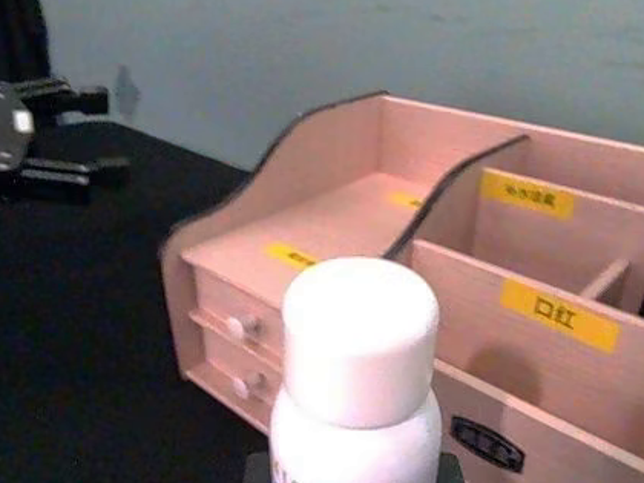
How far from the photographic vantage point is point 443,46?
466 millimetres

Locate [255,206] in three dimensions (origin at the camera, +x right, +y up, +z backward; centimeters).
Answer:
(-3.9, 2.0, -35.7)

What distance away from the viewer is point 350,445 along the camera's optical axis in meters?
0.120

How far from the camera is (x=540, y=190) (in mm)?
298

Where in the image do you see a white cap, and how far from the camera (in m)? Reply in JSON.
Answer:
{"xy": [361, 342], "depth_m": 0.110}

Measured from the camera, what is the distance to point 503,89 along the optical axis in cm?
44.3

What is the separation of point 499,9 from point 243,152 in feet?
1.120

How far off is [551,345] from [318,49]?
38.9cm

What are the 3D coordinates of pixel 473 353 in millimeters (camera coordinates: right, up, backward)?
(71, -53, -282)

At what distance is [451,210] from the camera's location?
30.6 centimetres

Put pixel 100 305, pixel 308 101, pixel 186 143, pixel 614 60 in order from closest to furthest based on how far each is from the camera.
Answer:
pixel 614 60 < pixel 100 305 < pixel 308 101 < pixel 186 143

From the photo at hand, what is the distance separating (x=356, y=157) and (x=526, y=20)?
0.484ft

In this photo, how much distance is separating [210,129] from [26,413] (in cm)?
44.9

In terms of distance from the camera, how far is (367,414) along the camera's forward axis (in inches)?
4.61

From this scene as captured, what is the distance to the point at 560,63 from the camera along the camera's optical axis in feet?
1.341

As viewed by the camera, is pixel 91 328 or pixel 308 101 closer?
pixel 91 328

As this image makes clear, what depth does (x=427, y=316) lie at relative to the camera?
11.6 centimetres
